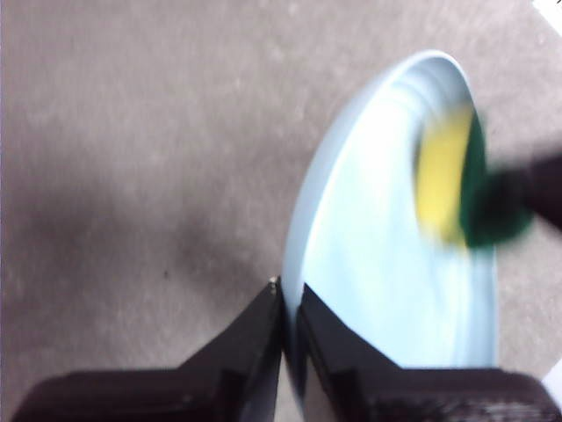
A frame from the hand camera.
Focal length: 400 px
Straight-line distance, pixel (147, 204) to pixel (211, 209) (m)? 0.052 m.
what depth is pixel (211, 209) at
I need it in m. 0.346 m.
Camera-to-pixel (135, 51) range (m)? 0.397 m.
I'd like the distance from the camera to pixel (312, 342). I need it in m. 0.090 m.
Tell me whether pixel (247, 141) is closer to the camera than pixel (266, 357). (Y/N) N.
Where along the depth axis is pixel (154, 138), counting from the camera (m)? 0.360 m.
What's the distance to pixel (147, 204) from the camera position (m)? 0.328 m.
